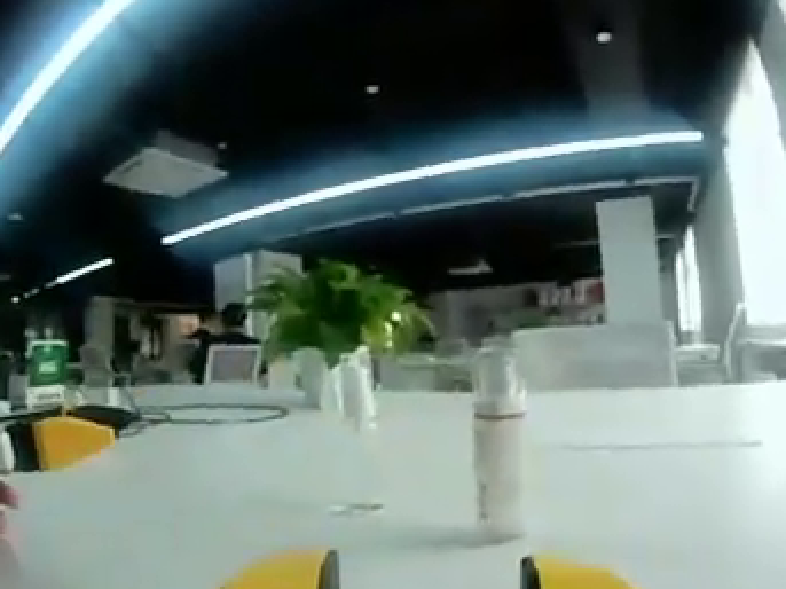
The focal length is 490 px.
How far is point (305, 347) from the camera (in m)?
0.954
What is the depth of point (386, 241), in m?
5.192
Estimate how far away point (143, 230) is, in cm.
452.4
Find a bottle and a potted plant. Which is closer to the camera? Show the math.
Bottle: pixel (500, 402), depth: about 30.5 cm
Potted plant: pixel (338, 310), depth: about 95.0 cm
Comparison: 30.5 < 95.0
Answer: bottle
